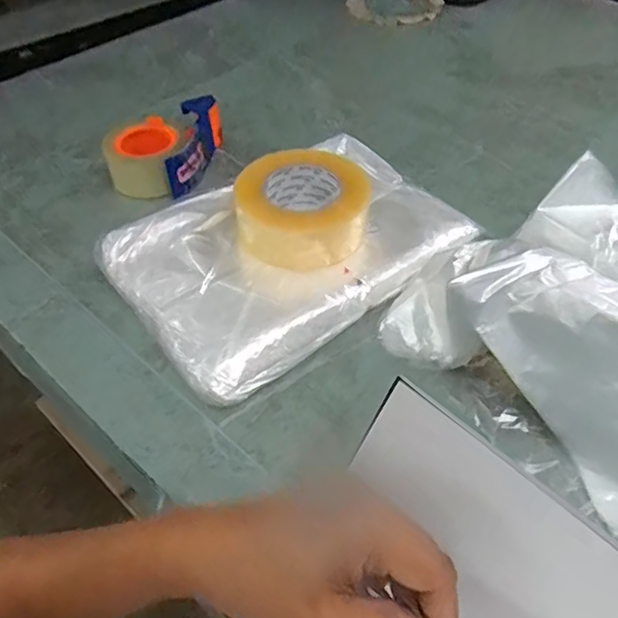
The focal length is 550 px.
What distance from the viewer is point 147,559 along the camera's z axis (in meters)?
0.233

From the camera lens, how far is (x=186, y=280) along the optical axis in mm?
530

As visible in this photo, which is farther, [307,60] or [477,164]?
[307,60]

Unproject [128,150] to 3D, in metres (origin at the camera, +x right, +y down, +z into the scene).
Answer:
(-0.227, -0.199, 0.687)

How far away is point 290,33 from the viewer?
3.377 ft

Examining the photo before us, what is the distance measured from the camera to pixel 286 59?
95.9 cm

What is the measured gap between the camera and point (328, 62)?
0.960 meters

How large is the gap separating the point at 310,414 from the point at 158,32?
86.2 cm

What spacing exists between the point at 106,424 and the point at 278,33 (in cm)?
83.9

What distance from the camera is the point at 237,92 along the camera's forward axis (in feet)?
2.913

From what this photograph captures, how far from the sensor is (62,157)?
30.53 inches

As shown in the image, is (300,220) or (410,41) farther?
(410,41)

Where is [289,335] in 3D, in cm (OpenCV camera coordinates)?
(-1.8, 2.4, 48.9)

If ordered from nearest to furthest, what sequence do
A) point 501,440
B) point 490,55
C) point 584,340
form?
point 584,340 → point 501,440 → point 490,55

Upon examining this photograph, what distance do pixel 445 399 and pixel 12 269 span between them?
0.513 meters

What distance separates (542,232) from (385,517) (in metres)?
0.322

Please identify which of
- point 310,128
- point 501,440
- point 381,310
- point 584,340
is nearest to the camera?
point 584,340

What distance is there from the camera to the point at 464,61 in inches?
36.74

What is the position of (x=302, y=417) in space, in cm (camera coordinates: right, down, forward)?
(-0.6, 9.2, 46.5)

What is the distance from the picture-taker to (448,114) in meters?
0.822

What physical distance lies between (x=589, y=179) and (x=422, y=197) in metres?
0.190

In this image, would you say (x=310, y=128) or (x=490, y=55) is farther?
(x=490, y=55)

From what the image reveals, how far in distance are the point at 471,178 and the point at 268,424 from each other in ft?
1.450
